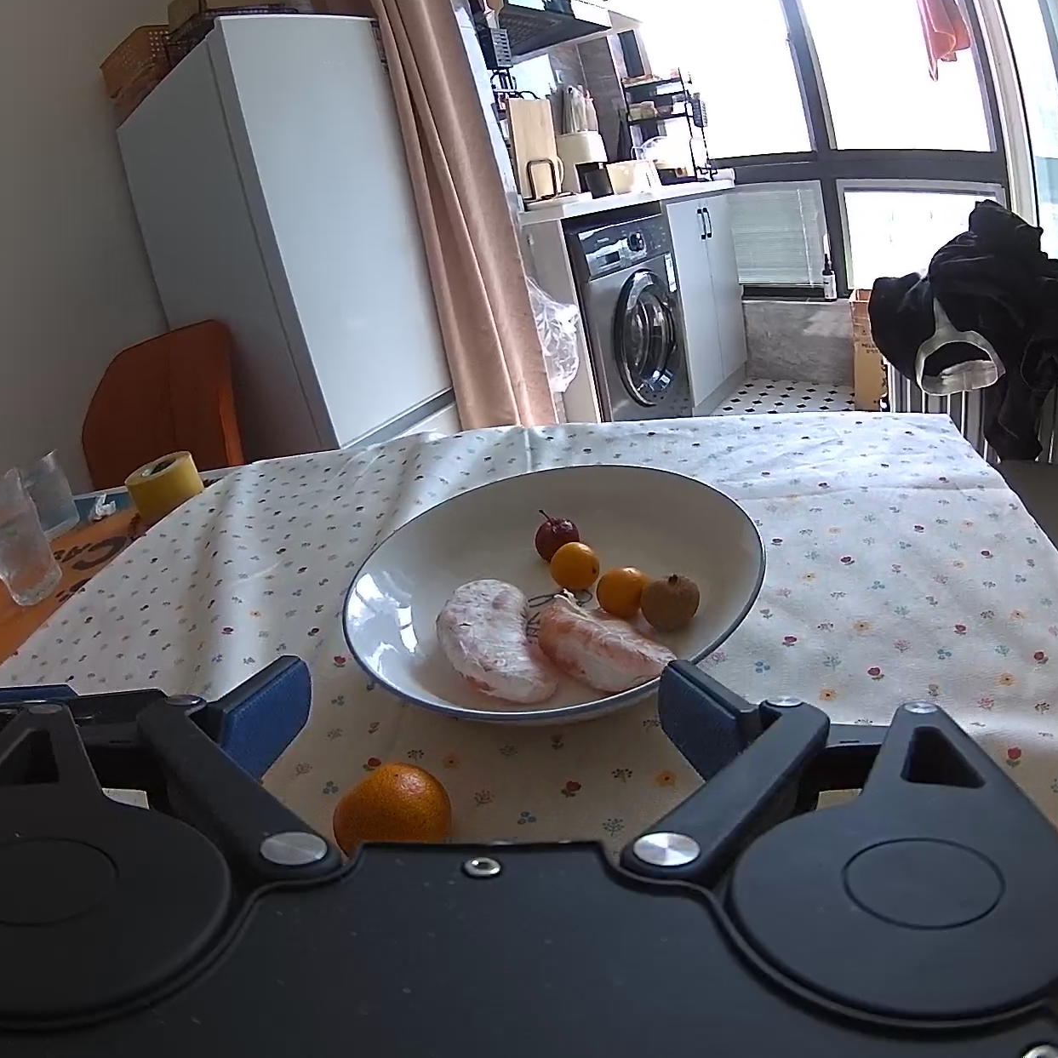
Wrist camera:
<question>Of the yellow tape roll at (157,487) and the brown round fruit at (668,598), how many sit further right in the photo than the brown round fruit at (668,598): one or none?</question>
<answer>None</answer>
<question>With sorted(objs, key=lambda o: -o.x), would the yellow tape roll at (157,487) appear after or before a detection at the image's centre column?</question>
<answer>After</answer>
